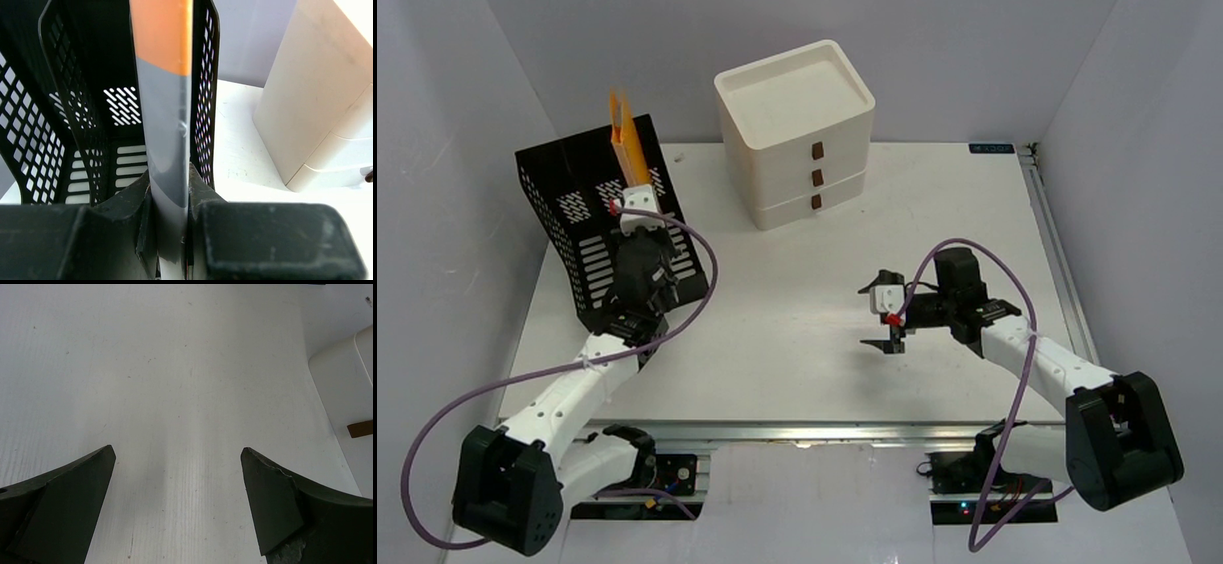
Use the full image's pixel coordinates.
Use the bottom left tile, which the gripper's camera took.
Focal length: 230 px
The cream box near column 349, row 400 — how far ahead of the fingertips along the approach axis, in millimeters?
167 mm
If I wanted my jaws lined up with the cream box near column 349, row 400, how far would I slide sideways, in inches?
right: 9.9 in
